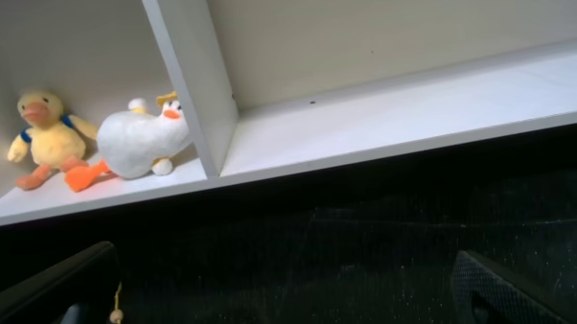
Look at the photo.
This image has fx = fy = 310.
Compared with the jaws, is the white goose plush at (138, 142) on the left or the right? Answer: left
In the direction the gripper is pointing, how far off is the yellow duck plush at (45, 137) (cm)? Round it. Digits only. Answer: 30
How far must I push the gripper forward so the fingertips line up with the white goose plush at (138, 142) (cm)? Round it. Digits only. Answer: 22
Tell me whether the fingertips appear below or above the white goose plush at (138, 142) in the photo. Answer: below
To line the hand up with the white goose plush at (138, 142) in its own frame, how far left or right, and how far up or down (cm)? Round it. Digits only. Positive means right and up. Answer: -14, -7
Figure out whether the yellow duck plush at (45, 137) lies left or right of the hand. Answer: left
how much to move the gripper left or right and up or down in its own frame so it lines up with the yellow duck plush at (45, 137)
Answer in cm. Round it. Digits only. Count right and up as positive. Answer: -31, -10
